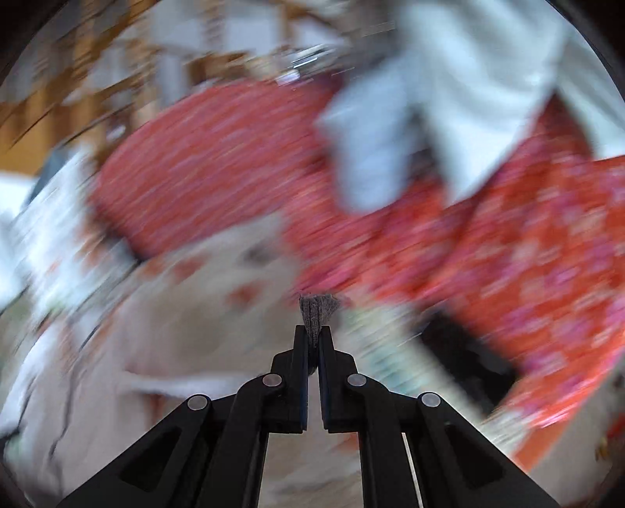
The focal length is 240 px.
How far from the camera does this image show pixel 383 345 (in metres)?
0.300

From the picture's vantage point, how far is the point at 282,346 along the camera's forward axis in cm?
35.2

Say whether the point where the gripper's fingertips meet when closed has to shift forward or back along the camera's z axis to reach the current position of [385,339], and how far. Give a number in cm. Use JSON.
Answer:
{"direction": "forward", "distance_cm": 17.6}

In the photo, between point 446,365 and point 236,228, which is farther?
point 236,228

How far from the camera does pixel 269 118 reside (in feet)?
1.622

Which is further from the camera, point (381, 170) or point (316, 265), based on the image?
point (316, 265)

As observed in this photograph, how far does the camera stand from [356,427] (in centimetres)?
6.4

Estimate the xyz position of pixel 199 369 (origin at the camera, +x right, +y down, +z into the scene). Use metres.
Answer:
(-0.169, 0.155, 0.321)

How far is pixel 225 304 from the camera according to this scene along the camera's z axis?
0.426 meters

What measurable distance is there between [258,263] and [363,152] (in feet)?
1.070

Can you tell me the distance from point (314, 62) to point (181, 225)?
55.4cm

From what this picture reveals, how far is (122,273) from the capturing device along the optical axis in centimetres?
50.5

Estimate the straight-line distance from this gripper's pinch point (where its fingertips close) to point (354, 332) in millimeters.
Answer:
220

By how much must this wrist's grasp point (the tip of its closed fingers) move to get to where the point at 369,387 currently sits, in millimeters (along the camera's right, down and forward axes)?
(19, 3, -58)

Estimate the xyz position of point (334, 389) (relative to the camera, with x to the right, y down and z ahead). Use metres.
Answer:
(0.009, 0.041, 0.075)

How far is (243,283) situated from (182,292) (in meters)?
0.133

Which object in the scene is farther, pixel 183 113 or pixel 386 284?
pixel 183 113

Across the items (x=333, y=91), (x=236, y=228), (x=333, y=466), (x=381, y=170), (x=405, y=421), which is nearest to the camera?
(x=405, y=421)

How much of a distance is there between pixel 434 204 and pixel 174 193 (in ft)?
1.874

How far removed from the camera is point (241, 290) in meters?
0.450

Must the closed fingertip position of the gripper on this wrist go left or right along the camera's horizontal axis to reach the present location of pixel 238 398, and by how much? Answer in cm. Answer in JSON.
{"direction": "left", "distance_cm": 2.3}

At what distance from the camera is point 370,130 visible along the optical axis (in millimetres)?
245

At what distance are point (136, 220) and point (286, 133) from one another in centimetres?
45.7

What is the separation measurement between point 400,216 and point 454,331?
0.184 m

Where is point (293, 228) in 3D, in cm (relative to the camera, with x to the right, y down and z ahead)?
(-3.3, -9.0, 52.7)

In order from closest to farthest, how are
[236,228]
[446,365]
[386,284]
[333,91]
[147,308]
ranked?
[446,365] < [386,284] < [147,308] < [333,91] < [236,228]

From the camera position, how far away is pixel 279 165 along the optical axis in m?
0.573
